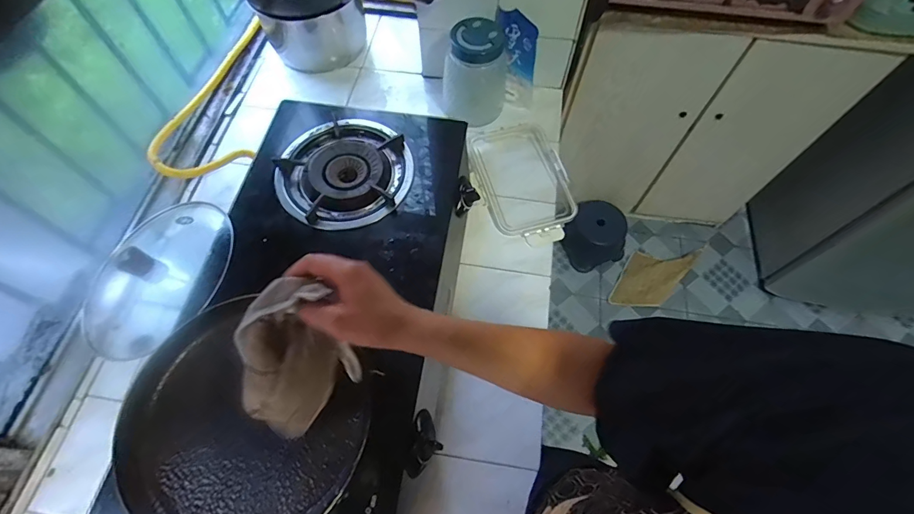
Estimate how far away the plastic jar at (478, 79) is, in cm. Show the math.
Edges: (479, 16), (471, 127)
Physical span ≈ 20.5 cm
Apparent span = sqrt((479 - 471)^2 + (127 - 16)^2) = 111 px
Focal length ≈ 430 px
Distance from the camera = focal length * physical span / apparent span = 430 * 20.5 / 111 = 79.4 cm
